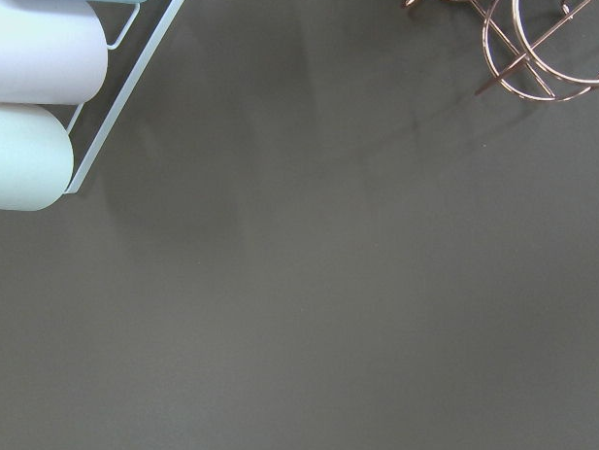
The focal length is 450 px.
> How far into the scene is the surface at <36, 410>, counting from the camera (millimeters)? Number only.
439
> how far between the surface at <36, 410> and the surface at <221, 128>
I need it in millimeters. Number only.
329
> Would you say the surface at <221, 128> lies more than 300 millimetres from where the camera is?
yes
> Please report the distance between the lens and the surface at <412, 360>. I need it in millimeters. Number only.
393
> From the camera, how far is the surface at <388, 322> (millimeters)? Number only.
391
